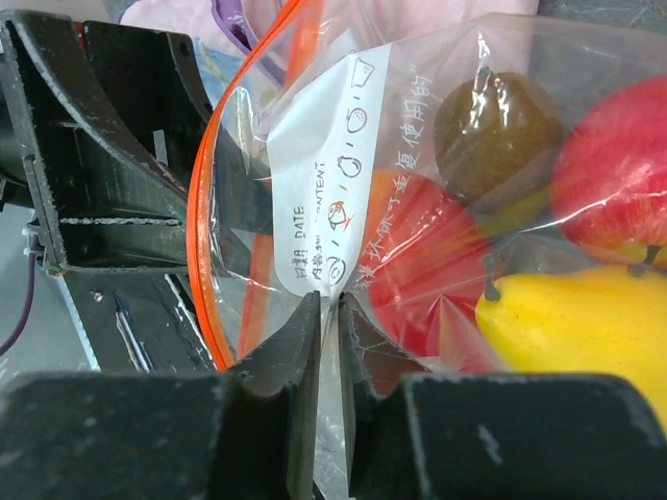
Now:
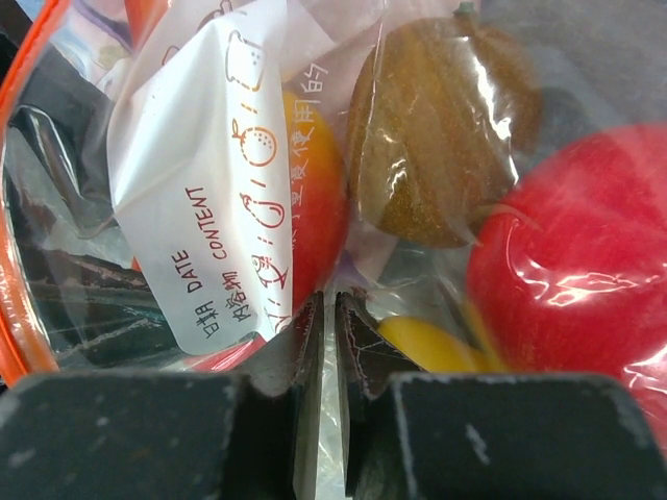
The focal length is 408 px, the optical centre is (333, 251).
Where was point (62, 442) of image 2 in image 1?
on the gripper
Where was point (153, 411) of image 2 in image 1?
on the gripper
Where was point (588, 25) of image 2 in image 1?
[597, 82]
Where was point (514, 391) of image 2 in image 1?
on the gripper
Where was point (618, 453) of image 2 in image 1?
on the gripper
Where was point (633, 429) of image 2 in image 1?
on the gripper
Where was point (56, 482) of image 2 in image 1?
on the gripper
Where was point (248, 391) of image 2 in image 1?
on the gripper
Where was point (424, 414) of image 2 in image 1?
on the gripper
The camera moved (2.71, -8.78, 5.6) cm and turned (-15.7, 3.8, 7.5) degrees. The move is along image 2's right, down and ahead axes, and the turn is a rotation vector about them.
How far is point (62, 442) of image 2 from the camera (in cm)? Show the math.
Match in image 1: it moves with the camera, so can't triangulate
Depth by eye ~ 3.1 cm
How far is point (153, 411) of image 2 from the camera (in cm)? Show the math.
Match in image 1: it moves with the camera, so can't triangulate
Depth by eye ~ 3.2 cm
